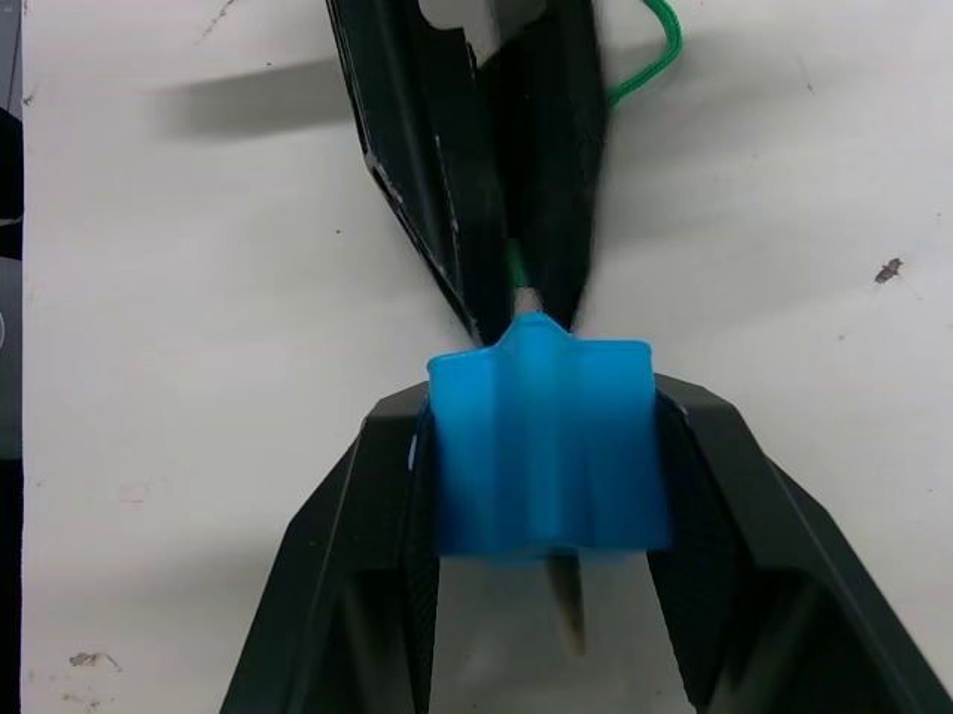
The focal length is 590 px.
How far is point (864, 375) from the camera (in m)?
0.11
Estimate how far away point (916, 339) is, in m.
0.11
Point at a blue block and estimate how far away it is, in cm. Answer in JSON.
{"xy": [547, 448], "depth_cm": 7.2}
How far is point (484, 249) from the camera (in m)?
0.09
